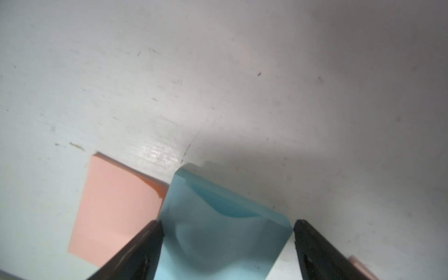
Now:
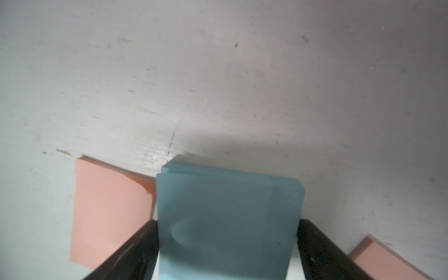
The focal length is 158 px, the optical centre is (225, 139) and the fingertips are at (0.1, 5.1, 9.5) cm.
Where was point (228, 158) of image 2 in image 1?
[236, 173]
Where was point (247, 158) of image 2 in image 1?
[254, 174]
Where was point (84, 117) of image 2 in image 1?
[103, 117]
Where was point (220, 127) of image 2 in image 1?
[234, 144]
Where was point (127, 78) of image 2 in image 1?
[154, 88]
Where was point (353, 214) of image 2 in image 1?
[341, 235]
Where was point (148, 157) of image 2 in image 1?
[161, 162]
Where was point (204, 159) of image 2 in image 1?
[214, 170]
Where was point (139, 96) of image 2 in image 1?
[161, 105]
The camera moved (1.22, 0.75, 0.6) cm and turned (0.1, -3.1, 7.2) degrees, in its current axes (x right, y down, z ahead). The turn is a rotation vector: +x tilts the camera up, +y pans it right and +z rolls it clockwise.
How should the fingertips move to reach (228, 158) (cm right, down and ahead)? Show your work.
Same point in image 1: (236, 173)
Lens distortion: small
Corrected for the turn = (236, 173) rotated by (-0.1, 3.1, -7.2) degrees = (249, 171)
Parallax in x = 249 - 228 = 21 px
Pixels from centre = 249 - 225 = 24 px
Depth = (focal length * move right - pixels from centre * move ahead) / parallax = (158 * 1.22 - 24 * 0.6) / 21 = (192.76 - 14.4) / 21 = 178.36 / 21 = 8.5 cm
Right of the camera = (x - centre x) * depth / focal length = (228 - 225) * 8.5 / 158 = 0.2 cm
Down from the camera = (y - centre y) * depth / focal length = (158 - 139) * 8.5 / 158 = 1.0 cm
From the fingertips = (right, down, depth) - fingertips = (0.2, 1.0, 8.5) - (0.1, 5.1, 9.5) = (0.1, -4.1, -1.0) cm
Would closing now pinch that exact spot? no
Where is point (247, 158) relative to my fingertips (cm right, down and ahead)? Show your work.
Same point in image 1: (254, 174)
Lens distortion: small
Corrected for the turn = (254, 174) rotated by (-0.1, 3.1, -7.2) degrees = (267, 170)
Parallax in x = 267 - 247 = 20 px
Pixels from centre = 267 - 225 = 42 px
Depth = (focal length * move right - pixels from centre * move ahead) / parallax = (158 * 1.22 - 42 * 0.6) / 20 = (192.76 - 25.2) / 20 = 167.56 / 20 = 8.4 cm
Right of the camera = (x - centre x) * depth / focal length = (247 - 225) * 8.4 / 158 = 1.2 cm
Down from the camera = (y - centre y) * depth / focal length = (158 - 139) * 8.4 / 158 = 1.0 cm
From the fingertips = (right, down, depth) - fingertips = (1.2, 1.0, 8.4) - (0.1, 5.1, 9.5) = (1.1, -4.1, -1.1) cm
Would closing now pinch that exact spot? no
